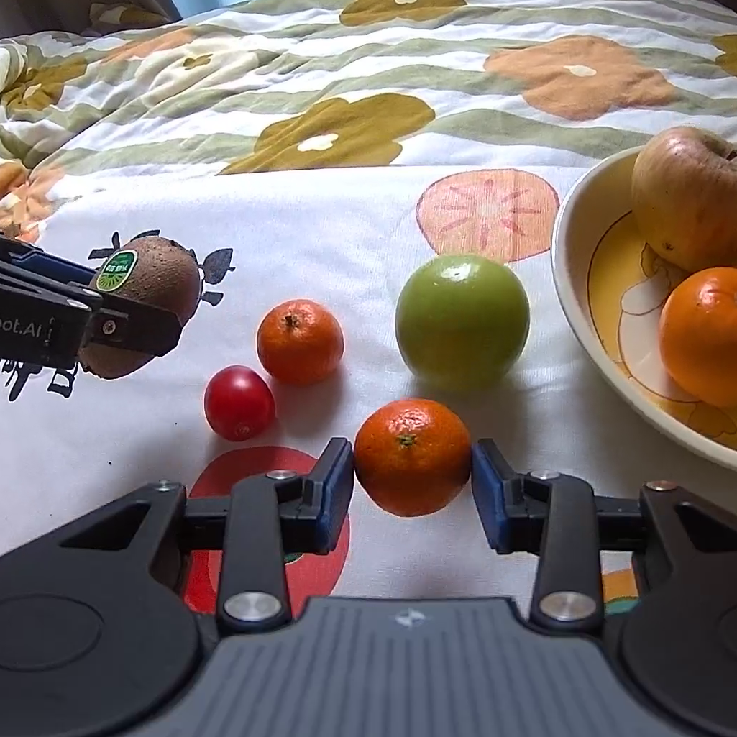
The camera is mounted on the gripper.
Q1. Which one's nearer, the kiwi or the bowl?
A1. the kiwi

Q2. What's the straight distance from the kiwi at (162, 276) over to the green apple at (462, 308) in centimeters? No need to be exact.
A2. 12 centimeters

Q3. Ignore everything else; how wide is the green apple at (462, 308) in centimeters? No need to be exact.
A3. 5 centimeters

